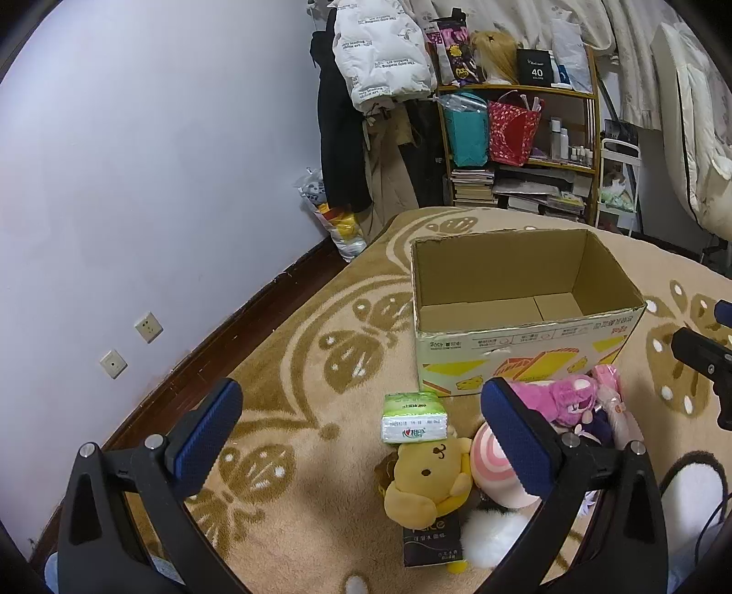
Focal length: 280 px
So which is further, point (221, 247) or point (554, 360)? point (221, 247)
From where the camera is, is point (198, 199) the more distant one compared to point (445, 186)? no
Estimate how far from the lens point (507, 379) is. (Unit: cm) 25.1 centimetres
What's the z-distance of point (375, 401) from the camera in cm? 29.6 centimetres
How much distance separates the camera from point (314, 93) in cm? 109.6 centimetres
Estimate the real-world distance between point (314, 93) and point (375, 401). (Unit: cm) 139.0 centimetres
